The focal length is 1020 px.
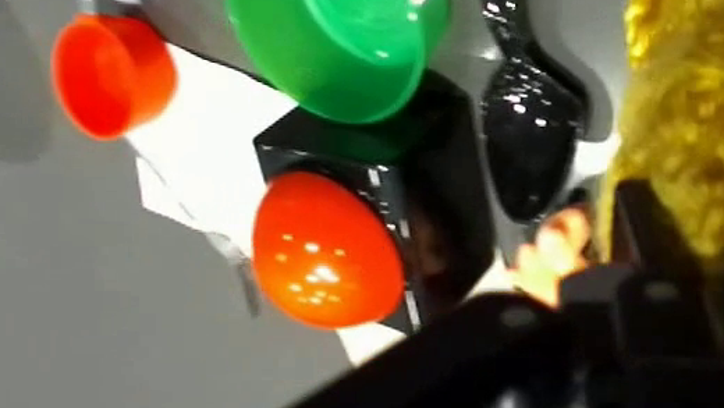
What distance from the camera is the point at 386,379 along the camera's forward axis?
0.357ft

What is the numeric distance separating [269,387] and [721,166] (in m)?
0.691

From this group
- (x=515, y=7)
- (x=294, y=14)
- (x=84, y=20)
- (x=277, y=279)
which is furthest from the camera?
(x=84, y=20)

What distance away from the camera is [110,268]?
85.4 centimetres

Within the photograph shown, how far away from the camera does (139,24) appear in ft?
2.129

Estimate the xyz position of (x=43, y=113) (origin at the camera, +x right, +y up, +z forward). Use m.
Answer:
(-0.231, 0.068, 0.788)

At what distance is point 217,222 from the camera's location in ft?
2.367

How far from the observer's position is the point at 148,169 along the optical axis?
2.418 ft

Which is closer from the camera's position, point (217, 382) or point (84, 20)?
point (84, 20)

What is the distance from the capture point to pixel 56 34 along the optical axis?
72.4 centimetres

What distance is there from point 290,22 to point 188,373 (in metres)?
0.408

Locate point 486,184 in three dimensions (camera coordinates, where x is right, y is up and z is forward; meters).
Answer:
(0.070, 0.011, 0.565)

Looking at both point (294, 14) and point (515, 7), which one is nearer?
point (515, 7)

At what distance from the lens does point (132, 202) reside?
783mm

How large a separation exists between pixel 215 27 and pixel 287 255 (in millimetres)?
183

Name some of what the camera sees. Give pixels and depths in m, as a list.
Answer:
- black spoon (526, 131): 0.493 m

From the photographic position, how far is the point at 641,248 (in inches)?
5.54

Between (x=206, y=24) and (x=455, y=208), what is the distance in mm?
199
